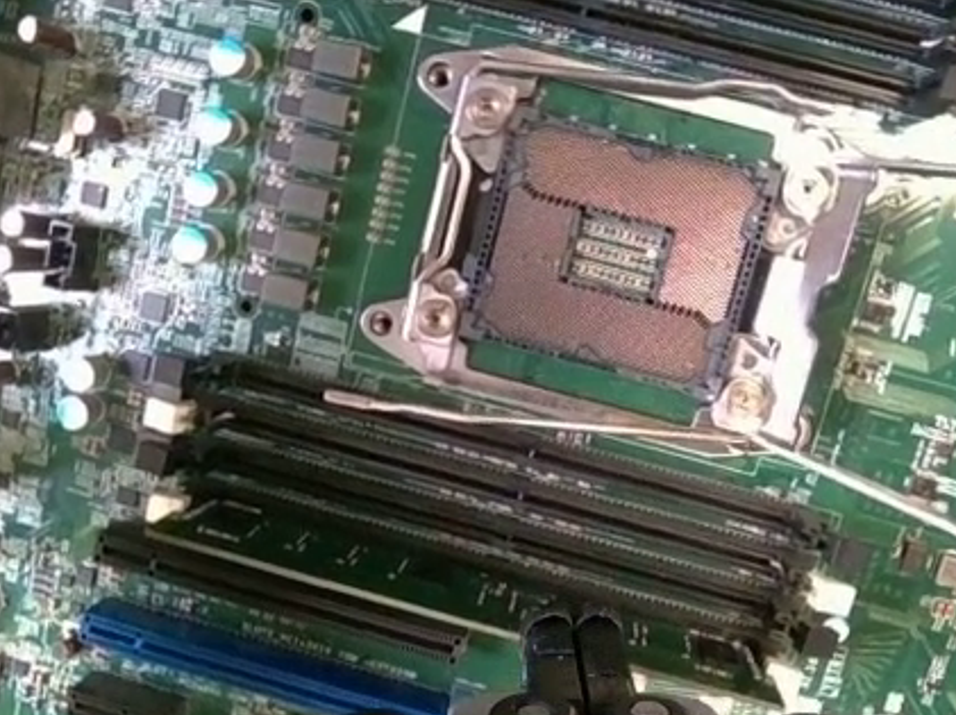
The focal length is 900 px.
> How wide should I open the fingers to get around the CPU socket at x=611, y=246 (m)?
Approximately 0.063 meters
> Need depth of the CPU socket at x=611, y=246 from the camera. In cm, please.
Approximately 19.5 centimeters
